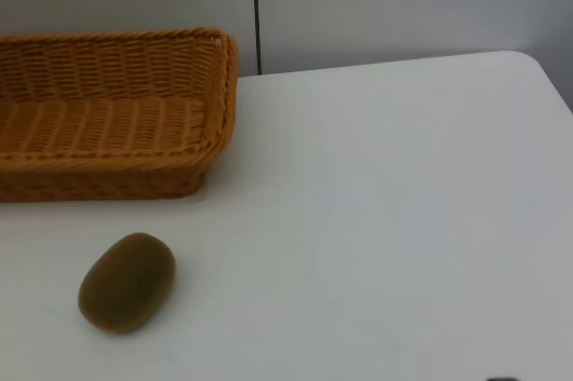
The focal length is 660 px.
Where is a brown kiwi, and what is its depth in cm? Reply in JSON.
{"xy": [125, 283], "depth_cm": 45.5}
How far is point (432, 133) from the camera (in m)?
0.588
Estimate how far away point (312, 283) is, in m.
0.483
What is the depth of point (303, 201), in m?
0.543
